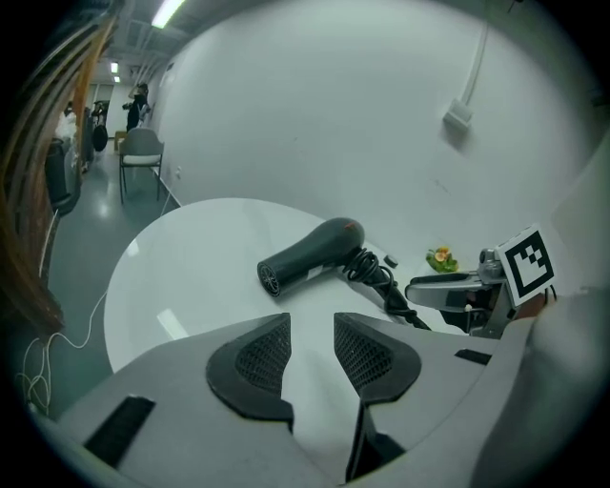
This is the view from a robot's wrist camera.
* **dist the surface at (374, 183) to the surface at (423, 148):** 21.6 centimeters
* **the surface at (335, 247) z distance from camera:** 21.6 centimeters
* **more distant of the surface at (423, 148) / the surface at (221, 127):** the surface at (221, 127)
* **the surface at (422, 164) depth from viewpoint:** 37.4 centimeters
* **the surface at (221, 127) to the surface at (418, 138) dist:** 104.0 centimeters
